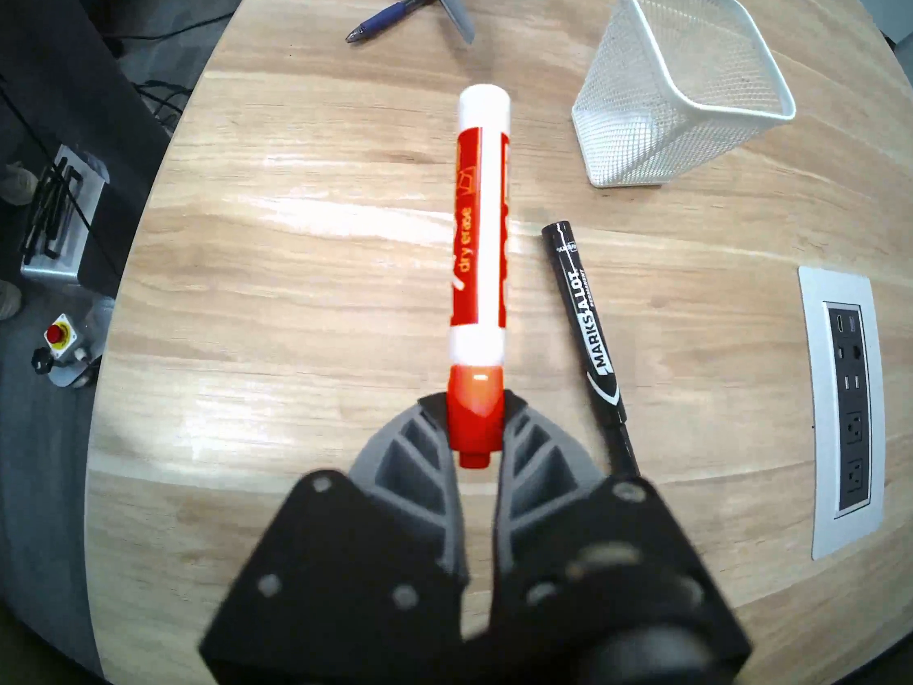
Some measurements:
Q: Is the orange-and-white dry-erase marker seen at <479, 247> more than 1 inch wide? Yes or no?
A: no
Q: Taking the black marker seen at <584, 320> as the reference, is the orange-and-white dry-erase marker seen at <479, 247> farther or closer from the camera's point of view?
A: closer
